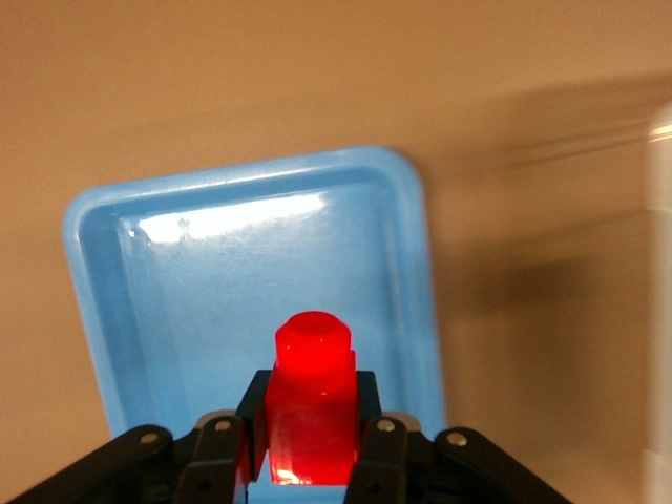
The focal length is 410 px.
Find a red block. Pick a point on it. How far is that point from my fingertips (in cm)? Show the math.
Where the fingertips would meet: at (313, 410), depth ≈ 16.4 cm
Red block: at (312, 400), depth ≈ 13.1 cm
Forward = object depth - fingertip depth = 13.1 - 16.4 = -3.3 cm
Right of the fingertips ≈ 0.2 cm
Down from the fingertips ≈ -1.6 cm
Distance = √(forward² + right² + down²) = √((-3.3)² + 0.2² + (-1.6)²) = 3.7 cm
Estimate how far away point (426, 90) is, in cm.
27.8
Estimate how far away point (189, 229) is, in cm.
30.8
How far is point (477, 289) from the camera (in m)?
0.30
